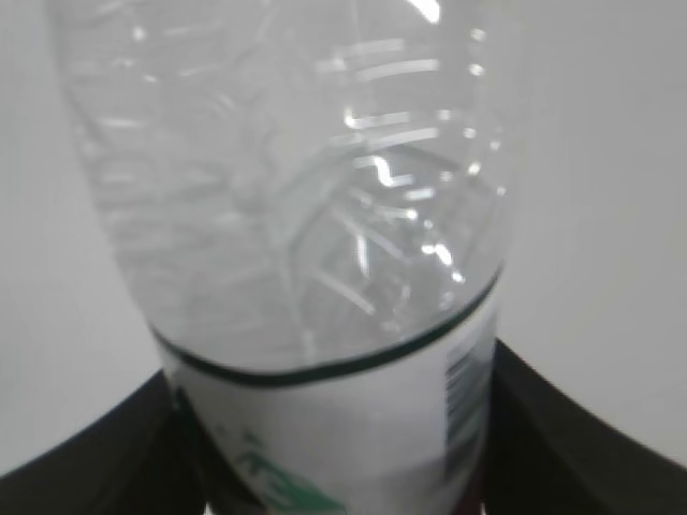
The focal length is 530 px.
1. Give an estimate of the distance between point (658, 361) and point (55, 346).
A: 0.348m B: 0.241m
A
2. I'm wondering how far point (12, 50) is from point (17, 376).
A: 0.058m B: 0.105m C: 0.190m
C
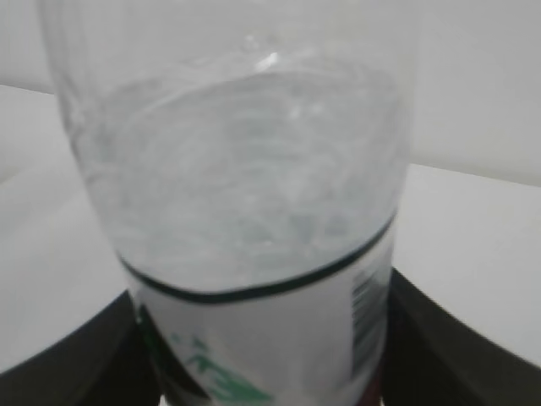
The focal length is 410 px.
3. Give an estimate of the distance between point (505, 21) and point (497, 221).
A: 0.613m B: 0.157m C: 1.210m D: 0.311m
B
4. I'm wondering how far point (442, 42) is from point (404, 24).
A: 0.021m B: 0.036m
B
